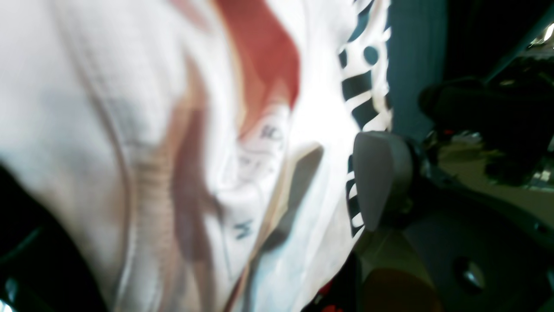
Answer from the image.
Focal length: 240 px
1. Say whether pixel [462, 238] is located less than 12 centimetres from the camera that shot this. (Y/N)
Y
